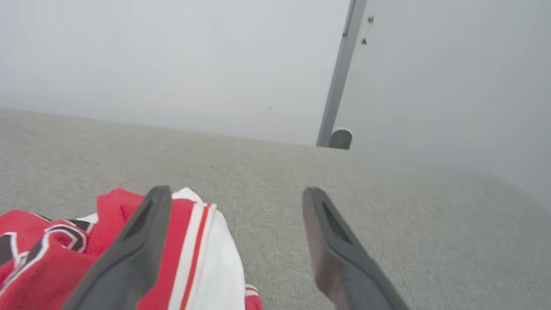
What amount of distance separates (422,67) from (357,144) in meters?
0.199

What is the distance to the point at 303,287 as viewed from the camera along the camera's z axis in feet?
0.879

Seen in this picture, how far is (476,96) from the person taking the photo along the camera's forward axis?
26.33 inches

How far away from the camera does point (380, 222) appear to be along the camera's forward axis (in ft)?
1.125

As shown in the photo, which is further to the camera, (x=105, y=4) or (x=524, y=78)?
(x=524, y=78)

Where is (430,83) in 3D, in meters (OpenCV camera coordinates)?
(0.285, -0.134, 0.655)

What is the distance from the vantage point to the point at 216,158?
0.380 meters

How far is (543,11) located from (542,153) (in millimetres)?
321

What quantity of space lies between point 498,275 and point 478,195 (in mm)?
121

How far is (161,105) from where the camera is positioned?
621 mm

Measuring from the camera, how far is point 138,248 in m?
0.080

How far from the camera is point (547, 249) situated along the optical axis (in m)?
0.369

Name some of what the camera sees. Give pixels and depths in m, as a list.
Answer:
- metal strip (355, 17): 0.542 m

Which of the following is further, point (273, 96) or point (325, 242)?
point (273, 96)

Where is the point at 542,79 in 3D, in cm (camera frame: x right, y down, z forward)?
(47.7, -13.6, 64.3)

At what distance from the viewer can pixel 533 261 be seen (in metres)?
0.349

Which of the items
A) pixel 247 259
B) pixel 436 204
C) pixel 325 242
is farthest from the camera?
pixel 436 204

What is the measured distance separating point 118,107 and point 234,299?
53.1 centimetres
